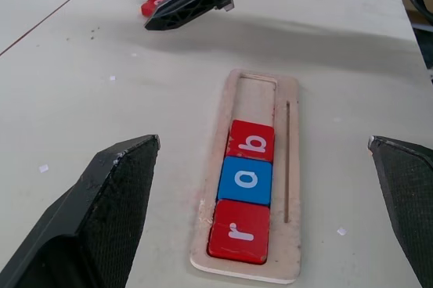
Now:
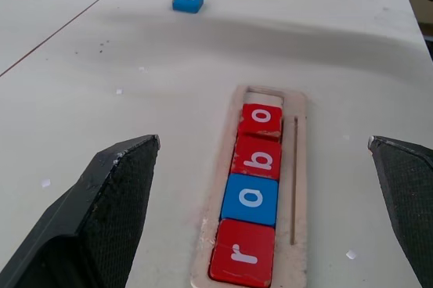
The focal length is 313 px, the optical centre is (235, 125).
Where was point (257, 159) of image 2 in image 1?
[252, 142]
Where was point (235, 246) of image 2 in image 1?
[232, 225]
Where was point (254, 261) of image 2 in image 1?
[251, 238]
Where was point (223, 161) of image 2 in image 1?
[218, 145]
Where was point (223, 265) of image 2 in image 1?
[221, 243]
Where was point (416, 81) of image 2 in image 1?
[403, 67]
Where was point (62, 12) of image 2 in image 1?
out of view
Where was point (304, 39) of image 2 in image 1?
[295, 26]
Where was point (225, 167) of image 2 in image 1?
[220, 150]
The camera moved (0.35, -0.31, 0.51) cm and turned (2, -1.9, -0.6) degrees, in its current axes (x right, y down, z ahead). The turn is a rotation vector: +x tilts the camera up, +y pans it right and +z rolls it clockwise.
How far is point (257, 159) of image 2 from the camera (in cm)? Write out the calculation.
Same point in image 1: (252, 142)
Lens distortion: small
With the camera's turn undone = (252, 142) rotated by (-2, 1.9, 0.6) degrees = (262, 153)
Shift in y = 153 - 159 = -6 px, too small to triangulate
Depth by eye: about 20.5 cm
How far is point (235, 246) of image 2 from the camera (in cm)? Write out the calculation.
Same point in image 1: (232, 225)
Lens distortion: small
With the camera's turn undone = (232, 225) rotated by (-2, 1.9, 0.6) degrees = (241, 237)
Shift in y = 237 - 246 = -9 px, too small to triangulate
Depth by eye: about 16.4 cm
